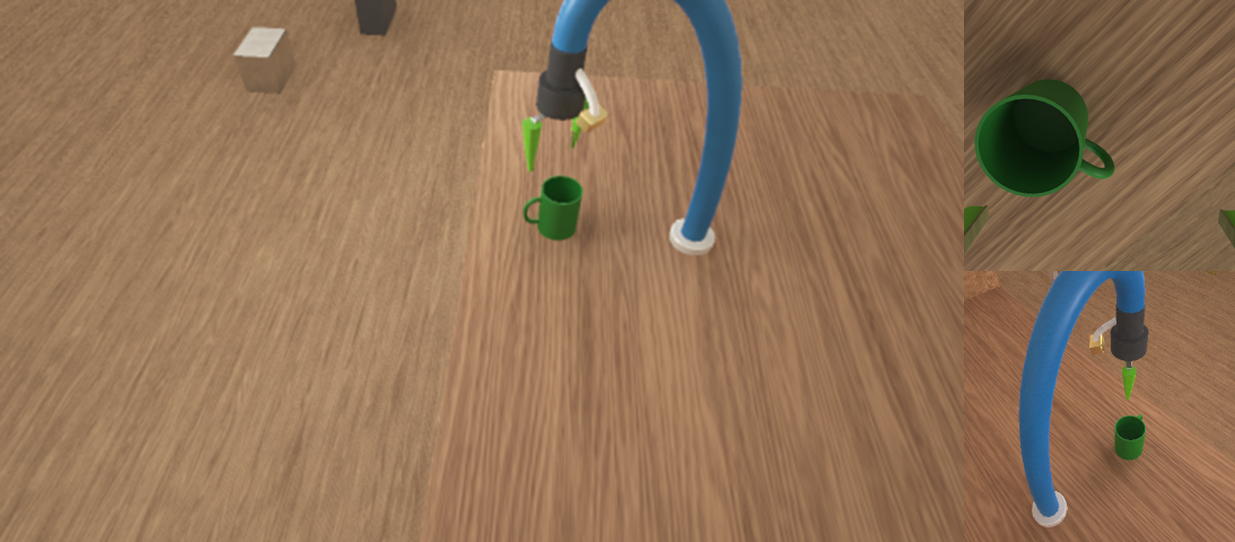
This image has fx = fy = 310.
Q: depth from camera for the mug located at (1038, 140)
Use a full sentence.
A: The mug located at (1038, 140) has a depth from the camera of 35.0 centimetres.
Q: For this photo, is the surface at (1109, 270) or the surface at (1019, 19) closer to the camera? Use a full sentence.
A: In this photo, of the surface at (1109, 270) and the surface at (1019, 19), the one closer to the camera is the surface at (1019, 19).
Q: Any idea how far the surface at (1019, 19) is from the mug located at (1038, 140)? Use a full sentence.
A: Between the surface at (1019, 19) and the mug located at (1038, 140), the distance is 12.9 centimetres.
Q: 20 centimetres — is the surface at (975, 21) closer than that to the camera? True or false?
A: False
